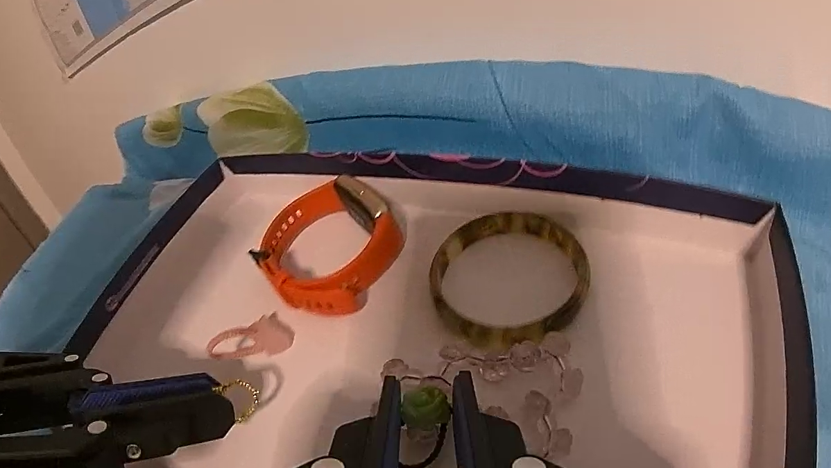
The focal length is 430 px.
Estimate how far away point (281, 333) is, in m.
0.170
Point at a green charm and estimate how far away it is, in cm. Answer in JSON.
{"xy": [426, 406], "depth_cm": 12.4}
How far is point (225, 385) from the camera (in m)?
0.159
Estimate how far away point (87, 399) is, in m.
0.103
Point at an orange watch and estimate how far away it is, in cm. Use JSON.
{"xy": [334, 294], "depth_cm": 16.2}
